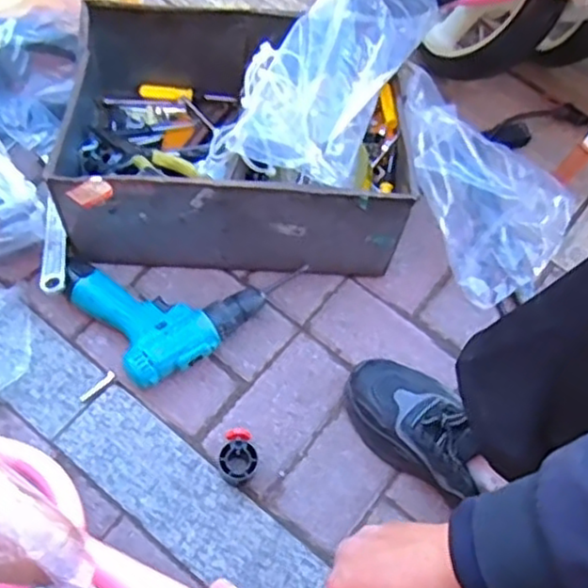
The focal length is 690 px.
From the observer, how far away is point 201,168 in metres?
0.846

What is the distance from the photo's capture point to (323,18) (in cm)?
83.1

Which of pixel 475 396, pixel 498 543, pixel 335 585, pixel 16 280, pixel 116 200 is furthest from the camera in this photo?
pixel 16 280

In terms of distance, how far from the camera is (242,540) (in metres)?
0.744

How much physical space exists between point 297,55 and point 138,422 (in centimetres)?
45.9

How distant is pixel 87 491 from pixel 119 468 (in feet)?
0.133

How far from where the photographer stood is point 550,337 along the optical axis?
58.5 centimetres

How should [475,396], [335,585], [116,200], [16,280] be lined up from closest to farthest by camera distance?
[335,585], [475,396], [116,200], [16,280]

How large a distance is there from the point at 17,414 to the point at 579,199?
78.7 cm

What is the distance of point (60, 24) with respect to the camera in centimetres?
91.8

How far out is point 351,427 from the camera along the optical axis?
2.690 ft

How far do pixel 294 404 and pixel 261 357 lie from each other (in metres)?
0.071

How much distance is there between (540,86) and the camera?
1.086m

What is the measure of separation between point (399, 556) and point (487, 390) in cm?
24.9

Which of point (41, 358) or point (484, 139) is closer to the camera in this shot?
point (41, 358)

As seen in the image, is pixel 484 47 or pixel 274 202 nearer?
pixel 274 202

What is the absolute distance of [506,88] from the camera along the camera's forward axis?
1.058 metres

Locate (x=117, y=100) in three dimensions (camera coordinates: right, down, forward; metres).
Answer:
(-0.243, -0.266, 0.957)

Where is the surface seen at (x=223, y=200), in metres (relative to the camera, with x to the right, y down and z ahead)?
(-0.077, -0.100, 0.754)

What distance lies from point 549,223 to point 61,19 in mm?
698

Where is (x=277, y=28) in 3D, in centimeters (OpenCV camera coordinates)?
(-2.1, -32.6, 87.0)

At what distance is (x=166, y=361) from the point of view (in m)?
0.783

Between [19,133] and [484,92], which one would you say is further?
[484,92]
